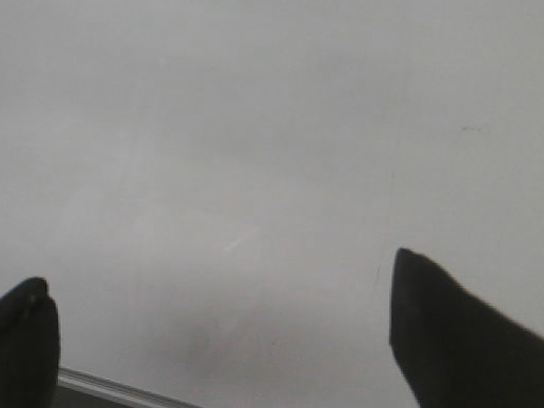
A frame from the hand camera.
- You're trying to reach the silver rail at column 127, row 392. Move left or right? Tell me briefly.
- Should be left.
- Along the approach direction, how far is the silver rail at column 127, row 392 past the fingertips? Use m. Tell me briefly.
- Roughly 0.204 m.
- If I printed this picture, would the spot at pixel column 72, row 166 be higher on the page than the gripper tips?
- Yes.
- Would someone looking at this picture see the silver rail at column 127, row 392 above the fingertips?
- No.
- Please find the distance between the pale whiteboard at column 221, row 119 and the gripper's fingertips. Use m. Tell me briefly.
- The fingertips are 0.195 m from the pale whiteboard at column 221, row 119.
